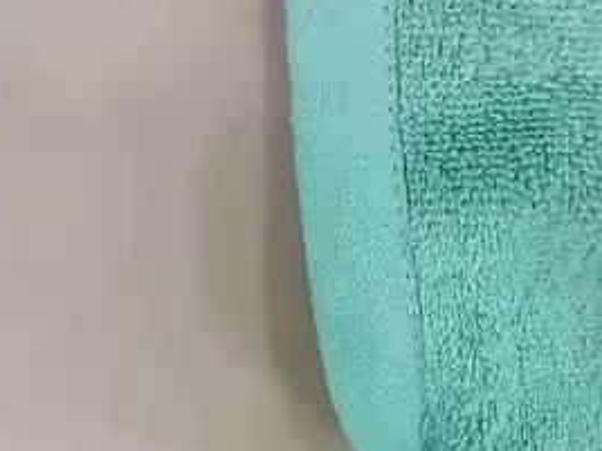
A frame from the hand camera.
**Question:** What is the depth value of point (317,191)? No need to be exact.
**Answer:** 0.14 m

**Question:** What is the depth value of point (365,12)? No need to be exact.
**Answer:** 0.13 m

**Question:** What is the depth value of point (268,3)? No need to be exact.
**Answer:** 0.13 m

